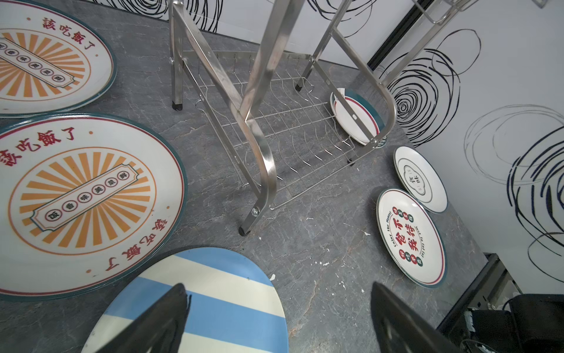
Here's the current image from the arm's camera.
Pointing the fingers straight at the blue-white striped plate at (x=236, y=320) calls for a shift of 52 millimeters left and 161 millimeters down.
The lateral shift required before the jaws line up with the dish rack at (x=285, y=142) is 14 millimeters right.
For the fingertips to be even with the blue-white striped plate at (x=236, y=320), the arm must advance 81 millimeters.
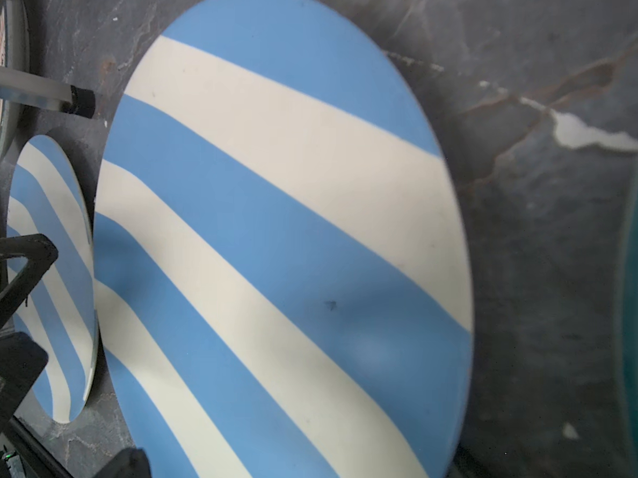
The lateral shift required before the jaws line up with the blue-white striped plate at (x=53, y=316) is 186 millimeters left.
For the fingertips to be even with the blue-white striped plate at (x=53, y=316), the arm must advance 177 millimeters.
